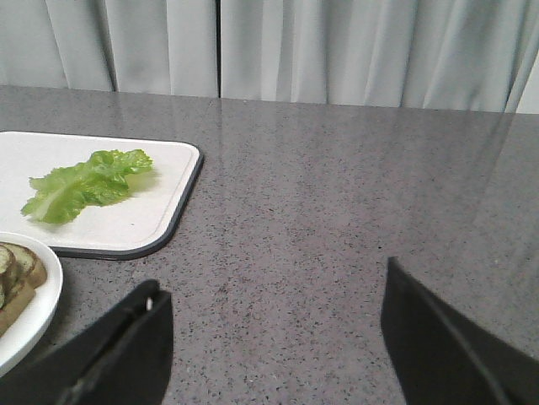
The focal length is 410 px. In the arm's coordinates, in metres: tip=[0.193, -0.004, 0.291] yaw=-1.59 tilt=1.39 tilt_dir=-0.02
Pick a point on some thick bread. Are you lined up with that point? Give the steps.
Thick bread: at (32, 269)
Going straight down, the gripper lands: below the image
Error right in the image ≈ -0.202 m
Error up in the image ≈ 0.184 m
Image right, in the arm's axes = (cos(yaw), sin(yaw)) = (cos(-1.59), sin(-1.59)) = (-0.019, -1.000)
Image up, in the arm's axes = (-sin(yaw), cos(yaw)) = (1.000, -0.019)
Move = error right · image right + error up · image up = -0.202 · (-0.019, -1.000) + 0.184 · (1.000, -0.019) = (0.188, 0.199) m
Goal = tip + move = (0.193, -0.004) + (0.188, 0.199) = (0.381, 0.195) m
Distance to move = √(0.188² + 0.199²) = 0.274 m
Lined up (within 0.02 m)? 0.274 ≥ 0.02, so no
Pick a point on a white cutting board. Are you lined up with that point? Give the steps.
White cutting board: at (131, 228)
Going straight down, the gripper lands: below the image
Error right in the image ≈ -0.143 m
Error up in the image ≈ 0.264 m
Image right, in the arm's axes = (cos(yaw), sin(yaw)) = (cos(-1.59), sin(-1.59)) = (-0.019, -1.000)
Image up, in the arm's axes = (-sin(yaw), cos(yaw)) = (1.000, -0.019)
Move = error right · image right + error up · image up = -0.143 · (-0.019, -1.000) + 0.264 · (1.000, -0.019) = (0.267, 0.138) m
Goal = tip + move = (0.193, -0.004) + (0.267, 0.138) = (0.460, 0.134) m
Distance to move = √(0.267² + 0.138²) = 0.301 m
Lined up (within 0.02 m)? 0.301 ≥ 0.02, so no
